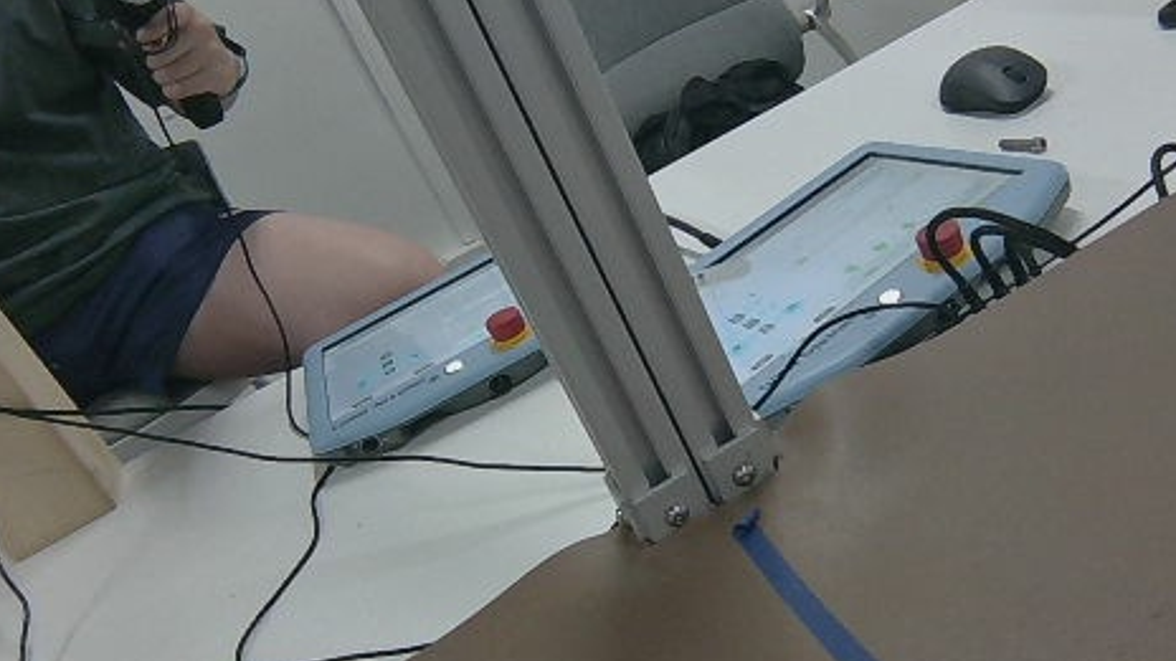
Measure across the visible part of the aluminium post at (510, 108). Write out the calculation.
Physical size: about 6.1 cm
Opposite edges: (437, 147), (596, 64)
Size in the image = sqrt((596 - 437)^2 + (147 - 64)^2) = 179 px
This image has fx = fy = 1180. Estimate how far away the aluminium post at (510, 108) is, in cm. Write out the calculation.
Distance from the camera = focal length * physical size / size in the image = 1180 * 6.1 / 179 = 40.2 cm
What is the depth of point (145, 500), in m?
0.962
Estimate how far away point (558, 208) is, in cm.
41.5
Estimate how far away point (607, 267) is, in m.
0.430
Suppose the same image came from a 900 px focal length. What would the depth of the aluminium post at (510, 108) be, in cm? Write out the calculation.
Distance from the camera = focal length * physical size / size in the image = 900 * 6.1 / 179 = 30.7 cm
